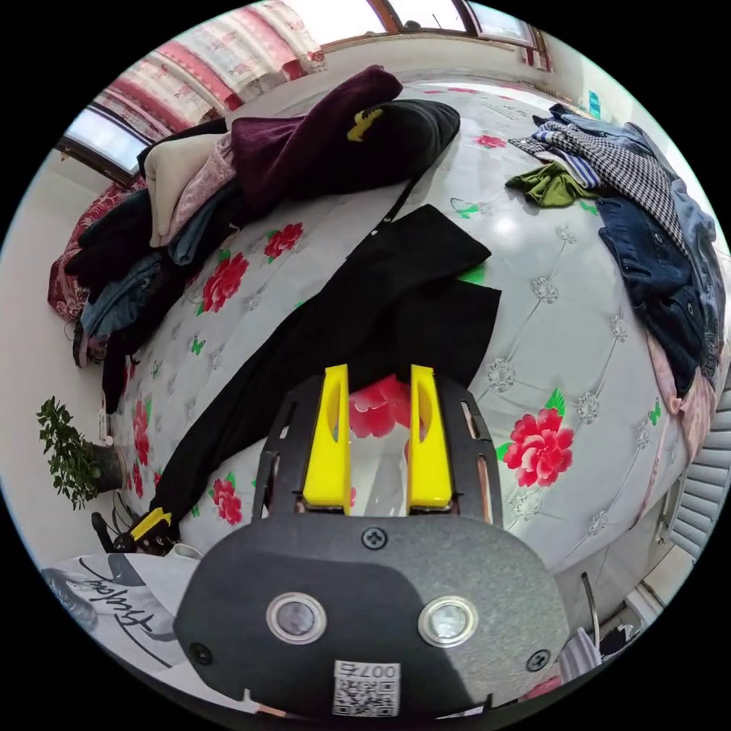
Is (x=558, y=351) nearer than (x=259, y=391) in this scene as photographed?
Yes

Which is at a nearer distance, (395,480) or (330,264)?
(395,480)

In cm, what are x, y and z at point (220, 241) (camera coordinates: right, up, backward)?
(-33.6, 29.8, -36.7)

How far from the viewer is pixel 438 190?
232mm

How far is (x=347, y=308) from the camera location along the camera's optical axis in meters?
0.224

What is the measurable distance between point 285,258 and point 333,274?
0.107 metres

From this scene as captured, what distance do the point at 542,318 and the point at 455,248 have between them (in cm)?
12.1

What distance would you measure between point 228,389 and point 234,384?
0.055 feet

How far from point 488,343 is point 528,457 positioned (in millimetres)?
114

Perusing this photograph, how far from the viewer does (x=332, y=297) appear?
22.9cm

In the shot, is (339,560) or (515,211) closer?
(339,560)

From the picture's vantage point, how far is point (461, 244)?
0.204 m

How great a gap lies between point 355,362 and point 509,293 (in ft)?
0.585

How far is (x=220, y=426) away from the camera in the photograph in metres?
0.257

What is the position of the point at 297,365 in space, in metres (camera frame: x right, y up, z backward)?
(-0.081, 0.007, -0.240)

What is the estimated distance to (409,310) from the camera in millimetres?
205

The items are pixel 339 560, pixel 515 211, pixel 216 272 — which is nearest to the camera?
pixel 339 560

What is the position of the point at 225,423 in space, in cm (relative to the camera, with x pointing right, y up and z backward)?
(-19.8, -7.2, -25.6)

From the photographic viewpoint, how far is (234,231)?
0.359m

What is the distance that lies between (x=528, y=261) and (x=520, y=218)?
7.5 cm

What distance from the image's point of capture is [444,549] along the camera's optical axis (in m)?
0.040

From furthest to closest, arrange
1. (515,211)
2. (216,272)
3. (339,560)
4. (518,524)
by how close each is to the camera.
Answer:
(216,272) → (515,211) → (518,524) → (339,560)

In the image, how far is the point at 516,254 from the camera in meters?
0.186
